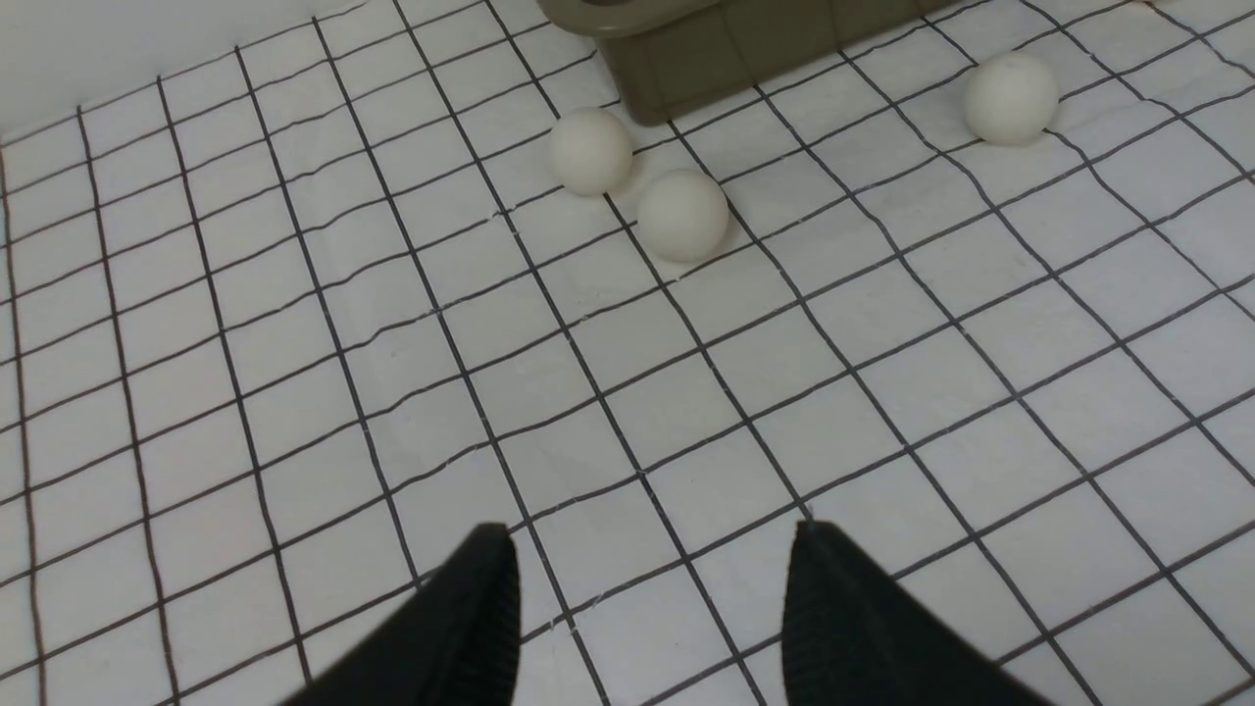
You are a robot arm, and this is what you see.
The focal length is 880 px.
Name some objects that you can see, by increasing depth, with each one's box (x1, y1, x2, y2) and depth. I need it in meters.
- white ball: [637, 170, 729, 264]; 0.382 m
- white ball: [964, 52, 1060, 146]; 0.397 m
- white ball: [549, 108, 632, 196]; 0.410 m

